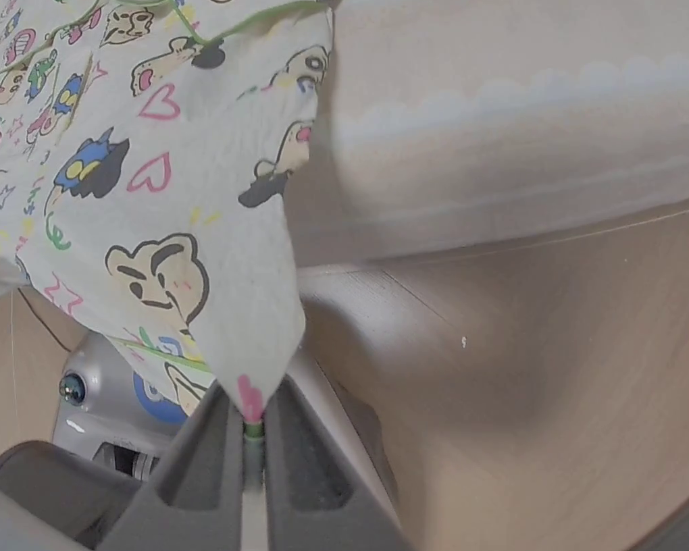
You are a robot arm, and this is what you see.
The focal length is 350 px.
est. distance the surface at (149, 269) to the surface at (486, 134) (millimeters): 165
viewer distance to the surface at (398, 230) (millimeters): 229
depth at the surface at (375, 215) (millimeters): 210
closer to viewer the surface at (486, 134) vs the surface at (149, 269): surface at (149, 269)
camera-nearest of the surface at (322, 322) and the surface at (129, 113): surface at (129, 113)
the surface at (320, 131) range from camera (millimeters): 171
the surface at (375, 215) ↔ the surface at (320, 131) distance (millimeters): 62
